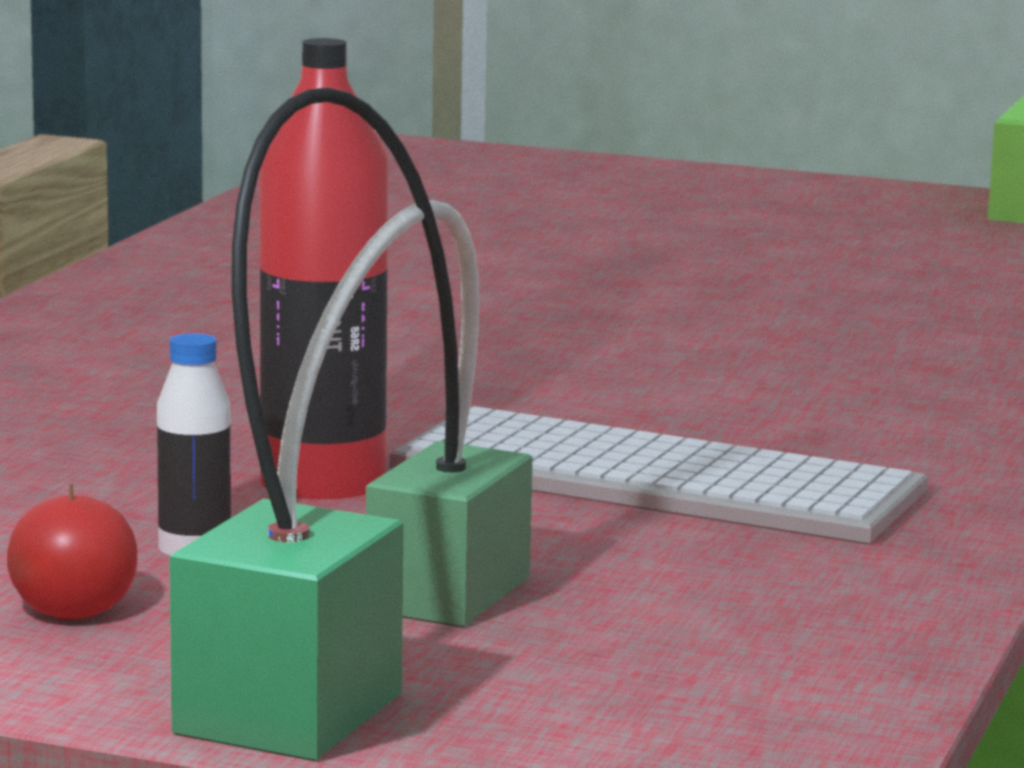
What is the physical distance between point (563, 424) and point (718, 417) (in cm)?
14.6

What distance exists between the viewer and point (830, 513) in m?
2.08

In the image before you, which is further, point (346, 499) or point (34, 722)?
point (346, 499)

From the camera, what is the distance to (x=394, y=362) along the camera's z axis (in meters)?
2.48

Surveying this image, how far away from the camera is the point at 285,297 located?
82.77 inches

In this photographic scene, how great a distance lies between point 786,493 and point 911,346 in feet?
1.56

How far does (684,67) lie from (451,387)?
3.44 m

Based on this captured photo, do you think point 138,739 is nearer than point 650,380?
Yes

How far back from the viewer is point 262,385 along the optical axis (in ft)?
7.03

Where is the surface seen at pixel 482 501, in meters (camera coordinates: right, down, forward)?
(-0.018, 0.072, 1.897)

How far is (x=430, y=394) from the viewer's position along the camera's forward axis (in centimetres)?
239.0

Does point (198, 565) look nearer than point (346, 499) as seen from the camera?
Yes

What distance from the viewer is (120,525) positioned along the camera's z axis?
6.189 feet

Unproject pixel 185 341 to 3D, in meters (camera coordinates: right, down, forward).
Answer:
(-0.210, -0.027, 1.992)

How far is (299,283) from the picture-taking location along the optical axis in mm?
2095

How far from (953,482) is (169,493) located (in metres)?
0.57

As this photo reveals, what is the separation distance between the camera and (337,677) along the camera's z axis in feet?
5.59

